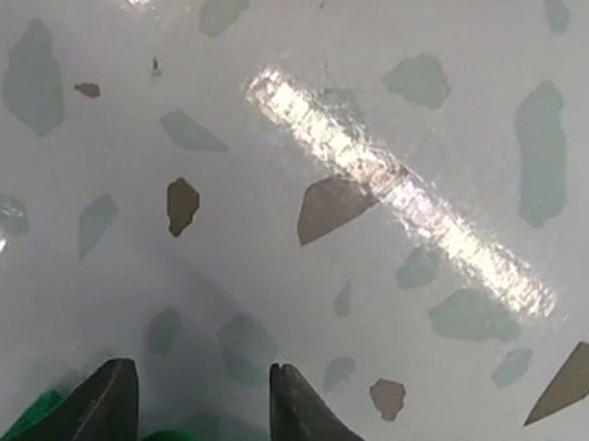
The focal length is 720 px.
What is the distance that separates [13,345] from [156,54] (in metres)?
0.071

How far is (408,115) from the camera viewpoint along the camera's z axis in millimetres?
159

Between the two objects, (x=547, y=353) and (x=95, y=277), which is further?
(x=547, y=353)

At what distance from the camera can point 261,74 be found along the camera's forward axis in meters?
0.153

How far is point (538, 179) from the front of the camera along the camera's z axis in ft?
0.547

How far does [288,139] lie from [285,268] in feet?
0.094

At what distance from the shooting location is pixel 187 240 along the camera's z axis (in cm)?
15.7

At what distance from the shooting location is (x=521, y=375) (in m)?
0.176

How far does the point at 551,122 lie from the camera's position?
0.540 ft

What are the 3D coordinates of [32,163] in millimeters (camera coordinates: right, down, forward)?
(-55, -12, 149)

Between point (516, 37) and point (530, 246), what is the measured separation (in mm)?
47

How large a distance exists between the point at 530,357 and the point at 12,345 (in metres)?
0.122

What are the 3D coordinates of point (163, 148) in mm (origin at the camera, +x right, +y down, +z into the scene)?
(-28, -15, 153)

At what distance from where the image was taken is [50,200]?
151mm

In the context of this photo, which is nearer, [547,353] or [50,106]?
[50,106]

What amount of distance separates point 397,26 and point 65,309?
9.4cm

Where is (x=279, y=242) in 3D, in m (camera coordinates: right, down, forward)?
(-0.004, 0.005, 0.160)

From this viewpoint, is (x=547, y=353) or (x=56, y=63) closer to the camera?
(x=56, y=63)

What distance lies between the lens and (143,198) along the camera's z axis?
0.154m

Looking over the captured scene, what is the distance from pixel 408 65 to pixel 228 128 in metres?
0.041

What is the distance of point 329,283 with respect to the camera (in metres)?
0.164
